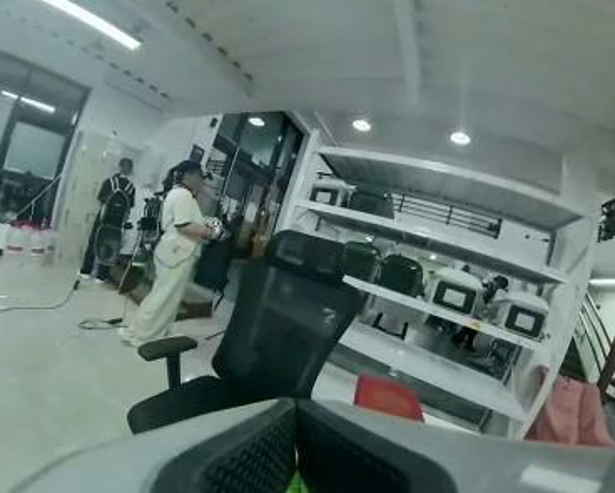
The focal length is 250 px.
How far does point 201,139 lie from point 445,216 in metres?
7.266

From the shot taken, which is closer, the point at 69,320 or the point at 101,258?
the point at 69,320

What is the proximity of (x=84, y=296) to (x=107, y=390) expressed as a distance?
1529 mm

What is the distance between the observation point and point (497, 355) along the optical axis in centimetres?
333.0

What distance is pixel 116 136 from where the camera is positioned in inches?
125.26

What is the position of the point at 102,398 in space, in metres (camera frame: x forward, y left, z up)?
(1.073, 1.216, -0.878)

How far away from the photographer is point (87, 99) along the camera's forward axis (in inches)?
106.97

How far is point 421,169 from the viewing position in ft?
5.239

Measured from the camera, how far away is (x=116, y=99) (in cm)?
311.5

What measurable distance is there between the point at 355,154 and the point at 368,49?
115.2 cm

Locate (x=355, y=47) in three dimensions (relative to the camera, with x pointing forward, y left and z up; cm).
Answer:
(200.3, -44.0, 180.7)

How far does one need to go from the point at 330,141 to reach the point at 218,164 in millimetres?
4454

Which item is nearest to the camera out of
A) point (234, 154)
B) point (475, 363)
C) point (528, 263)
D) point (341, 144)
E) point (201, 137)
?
point (528, 263)

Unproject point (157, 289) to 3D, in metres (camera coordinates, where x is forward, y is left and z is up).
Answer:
(1.773, 1.170, -0.323)

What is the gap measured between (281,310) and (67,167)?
3.802 m

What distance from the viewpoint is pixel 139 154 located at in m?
3.445

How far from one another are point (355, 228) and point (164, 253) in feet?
5.073

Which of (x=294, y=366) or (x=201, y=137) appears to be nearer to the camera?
(x=294, y=366)

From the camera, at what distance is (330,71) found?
2421 mm

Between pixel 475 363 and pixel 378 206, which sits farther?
pixel 475 363

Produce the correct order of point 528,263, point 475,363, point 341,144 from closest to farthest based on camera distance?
point 528,263, point 475,363, point 341,144

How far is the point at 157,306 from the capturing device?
69.46 inches

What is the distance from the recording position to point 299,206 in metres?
1.876
